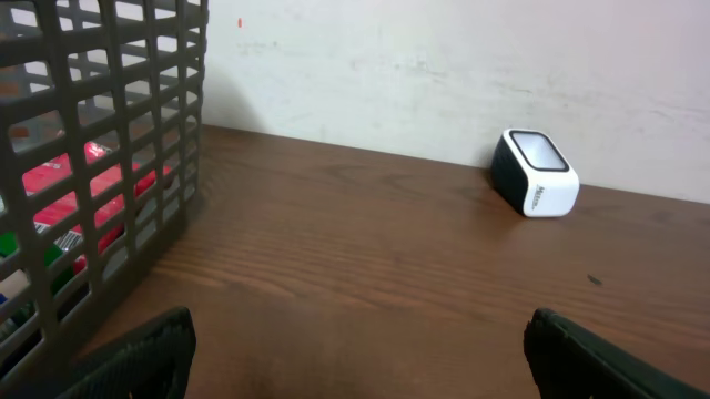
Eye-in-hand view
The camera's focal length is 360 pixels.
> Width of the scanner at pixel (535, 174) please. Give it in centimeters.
About 13.9 centimeters.
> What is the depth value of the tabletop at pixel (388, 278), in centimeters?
About 35.0 centimeters.
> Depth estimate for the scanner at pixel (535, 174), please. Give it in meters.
About 0.464 meters.
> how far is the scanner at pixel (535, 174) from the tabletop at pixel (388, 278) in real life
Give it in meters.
About 0.254 meters.
